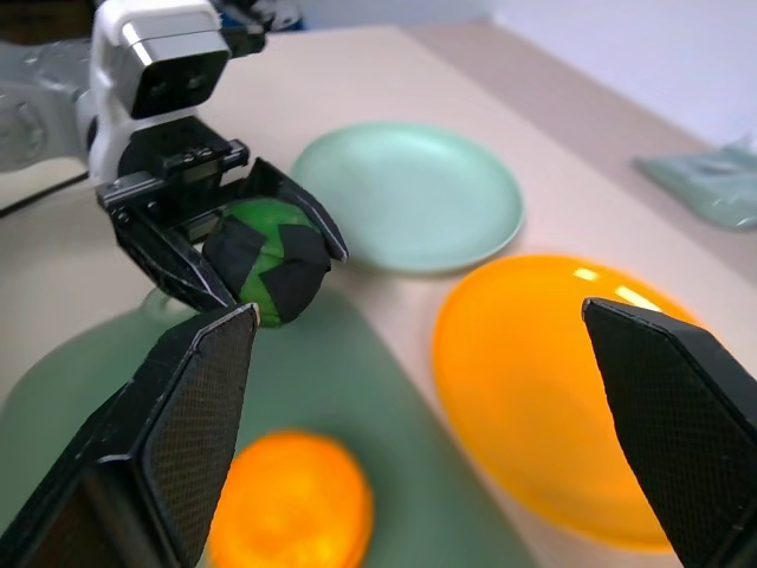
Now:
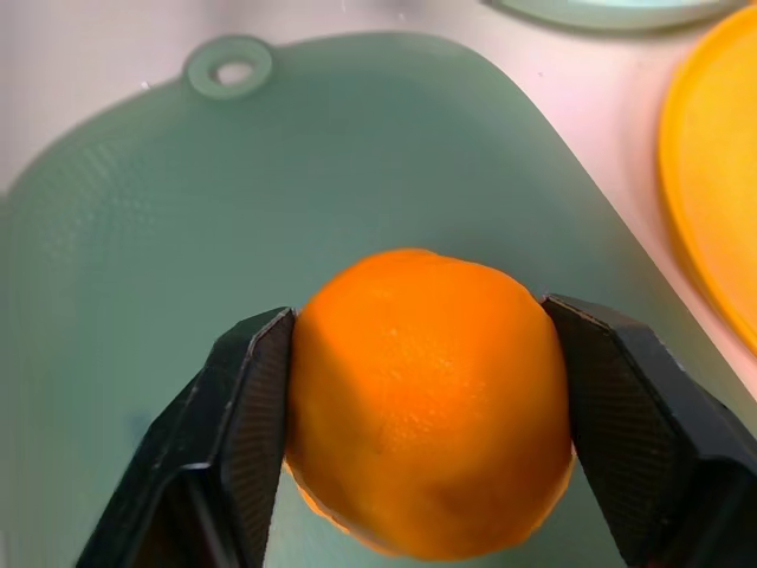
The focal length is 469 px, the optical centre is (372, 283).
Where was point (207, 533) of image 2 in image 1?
on the gripper
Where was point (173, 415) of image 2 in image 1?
on the gripper
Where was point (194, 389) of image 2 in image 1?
on the gripper
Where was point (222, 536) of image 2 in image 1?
on the gripper
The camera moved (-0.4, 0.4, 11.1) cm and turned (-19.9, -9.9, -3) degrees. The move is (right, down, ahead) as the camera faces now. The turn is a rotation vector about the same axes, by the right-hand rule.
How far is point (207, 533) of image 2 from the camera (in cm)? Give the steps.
Match in image 1: it moves with the camera, so can't triangulate
Depth ≈ 6.0 cm
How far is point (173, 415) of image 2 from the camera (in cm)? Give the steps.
Match in image 1: it moves with the camera, so can't triangulate
Depth ≈ 6.3 cm
